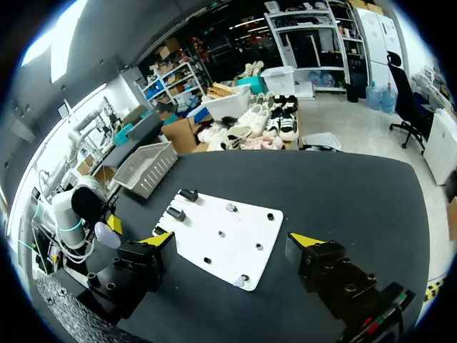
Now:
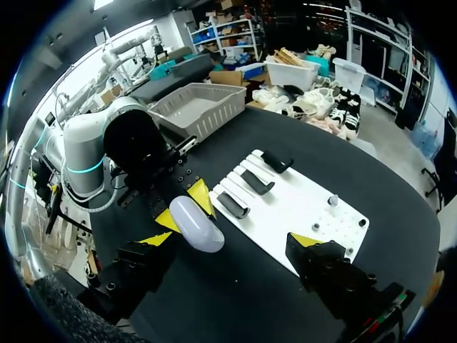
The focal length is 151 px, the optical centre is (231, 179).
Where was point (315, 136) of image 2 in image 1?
[227, 159]
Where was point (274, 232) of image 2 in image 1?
[193, 246]
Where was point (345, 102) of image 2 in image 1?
[279, 109]
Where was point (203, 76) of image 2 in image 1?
[157, 133]
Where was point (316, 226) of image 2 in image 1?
[220, 232]
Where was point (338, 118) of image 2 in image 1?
[274, 127]
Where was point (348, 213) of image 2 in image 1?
[253, 212]
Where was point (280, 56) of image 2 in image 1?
[214, 91]
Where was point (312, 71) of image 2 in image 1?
[243, 94]
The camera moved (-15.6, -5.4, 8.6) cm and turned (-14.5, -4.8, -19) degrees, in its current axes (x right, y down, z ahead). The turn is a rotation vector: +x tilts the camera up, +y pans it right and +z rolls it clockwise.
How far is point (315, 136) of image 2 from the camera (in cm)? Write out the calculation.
Match in image 1: (227, 159)
Lens distortion: too large to triangulate
Depth: about 34.1 cm
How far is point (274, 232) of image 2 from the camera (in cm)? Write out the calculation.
Match in image 1: (193, 246)
Lens distortion: too large to triangulate
Depth: about 23.1 cm
